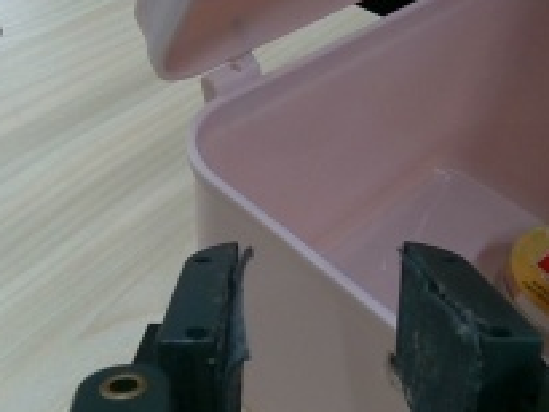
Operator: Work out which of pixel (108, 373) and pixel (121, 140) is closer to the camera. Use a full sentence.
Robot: For pixel (108, 373) versus pixel (121, 140), closer to the camera is pixel (108, 373).
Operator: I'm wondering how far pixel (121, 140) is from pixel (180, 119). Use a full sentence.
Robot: Measured point to point, pixel (180, 119) and pixel (121, 140) are 1.7 inches apart.
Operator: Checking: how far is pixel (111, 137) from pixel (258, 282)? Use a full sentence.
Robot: As the crow flies, pixel (111, 137) to pixel (258, 282) is 8.3 inches.
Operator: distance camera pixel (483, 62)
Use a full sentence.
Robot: Pixel (483, 62) is at a depth of 12.4 inches.
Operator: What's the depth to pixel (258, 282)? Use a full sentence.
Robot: Pixel (258, 282) is at a depth of 7.3 inches.
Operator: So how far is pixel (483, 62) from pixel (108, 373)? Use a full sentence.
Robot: Pixel (108, 373) lies at a distance from pixel (483, 62) of about 11.6 inches.
